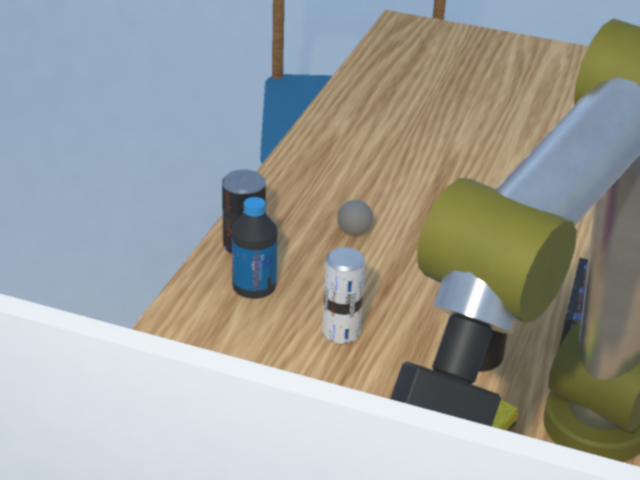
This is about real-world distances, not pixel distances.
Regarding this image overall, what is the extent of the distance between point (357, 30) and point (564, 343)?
288.0cm

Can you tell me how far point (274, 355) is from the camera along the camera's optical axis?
158.5 centimetres

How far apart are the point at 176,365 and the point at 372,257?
2.934 feet

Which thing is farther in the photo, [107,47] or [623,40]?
[107,47]

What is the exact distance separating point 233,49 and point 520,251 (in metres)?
3.095

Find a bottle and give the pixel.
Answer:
[254,251]

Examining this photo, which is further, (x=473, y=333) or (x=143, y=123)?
(x=143, y=123)

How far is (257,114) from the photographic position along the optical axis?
3.619 m

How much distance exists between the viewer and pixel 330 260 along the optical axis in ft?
5.064

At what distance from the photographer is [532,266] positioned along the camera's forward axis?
1.005 metres

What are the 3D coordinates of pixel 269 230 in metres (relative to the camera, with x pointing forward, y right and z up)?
(1.638, -0.072, 0.013)

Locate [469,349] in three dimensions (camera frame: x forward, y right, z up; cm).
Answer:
(104.2, 13.5, -9.9)

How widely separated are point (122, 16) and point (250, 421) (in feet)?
11.366

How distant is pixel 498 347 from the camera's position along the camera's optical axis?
1.558 metres

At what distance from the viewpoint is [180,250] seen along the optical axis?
3.006 m

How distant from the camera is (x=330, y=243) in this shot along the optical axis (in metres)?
1.809

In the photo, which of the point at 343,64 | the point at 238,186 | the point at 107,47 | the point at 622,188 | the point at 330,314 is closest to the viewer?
the point at 622,188

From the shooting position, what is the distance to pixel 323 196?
6.300 feet
